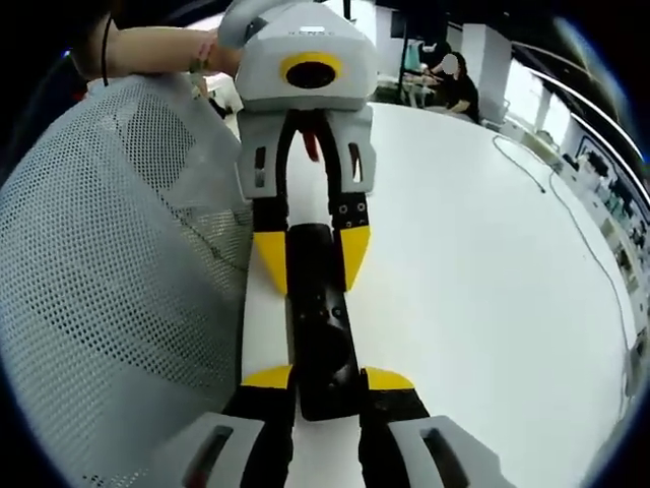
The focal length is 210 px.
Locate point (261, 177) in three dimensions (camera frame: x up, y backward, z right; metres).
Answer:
(0.058, -0.132, -0.043)

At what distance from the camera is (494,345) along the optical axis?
131 millimetres

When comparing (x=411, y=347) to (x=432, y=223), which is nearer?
(x=411, y=347)

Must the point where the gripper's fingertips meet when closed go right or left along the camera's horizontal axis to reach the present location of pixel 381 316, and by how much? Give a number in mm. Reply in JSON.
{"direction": "right", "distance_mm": 31}

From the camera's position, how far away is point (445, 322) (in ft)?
0.48

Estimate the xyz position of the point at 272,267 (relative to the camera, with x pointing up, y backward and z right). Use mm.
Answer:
(-4, -148, -37)

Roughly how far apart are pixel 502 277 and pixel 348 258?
0.570ft

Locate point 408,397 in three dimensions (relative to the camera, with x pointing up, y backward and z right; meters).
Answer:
(-0.055, -0.071, 0.034)

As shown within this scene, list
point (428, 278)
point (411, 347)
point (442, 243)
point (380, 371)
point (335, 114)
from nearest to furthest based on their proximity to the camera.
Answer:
point (380, 371)
point (335, 114)
point (411, 347)
point (428, 278)
point (442, 243)

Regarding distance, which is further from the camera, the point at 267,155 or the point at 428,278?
the point at 428,278

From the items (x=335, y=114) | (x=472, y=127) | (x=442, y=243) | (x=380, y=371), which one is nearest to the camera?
(x=380, y=371)

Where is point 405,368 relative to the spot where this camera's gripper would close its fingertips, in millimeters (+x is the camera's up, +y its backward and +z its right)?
(-18, -2, 45)

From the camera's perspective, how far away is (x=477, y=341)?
13.6 cm

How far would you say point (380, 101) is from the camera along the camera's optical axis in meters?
1.67

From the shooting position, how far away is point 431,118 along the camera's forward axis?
1.678ft

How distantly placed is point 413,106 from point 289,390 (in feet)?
7.44

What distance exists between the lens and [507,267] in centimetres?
17.7

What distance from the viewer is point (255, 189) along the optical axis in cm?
13.1

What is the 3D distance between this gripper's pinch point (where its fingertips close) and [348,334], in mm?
11

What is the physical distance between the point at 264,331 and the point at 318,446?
0.09 metres

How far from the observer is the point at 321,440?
102mm

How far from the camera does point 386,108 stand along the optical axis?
1.743ft

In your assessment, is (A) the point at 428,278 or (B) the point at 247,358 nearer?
(B) the point at 247,358

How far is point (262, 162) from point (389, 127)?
0.41 metres

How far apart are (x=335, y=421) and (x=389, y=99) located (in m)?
2.38

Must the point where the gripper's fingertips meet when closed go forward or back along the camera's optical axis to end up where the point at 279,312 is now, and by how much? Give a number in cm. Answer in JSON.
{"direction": "forward", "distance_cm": 2.8}

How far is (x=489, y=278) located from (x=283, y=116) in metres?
0.23
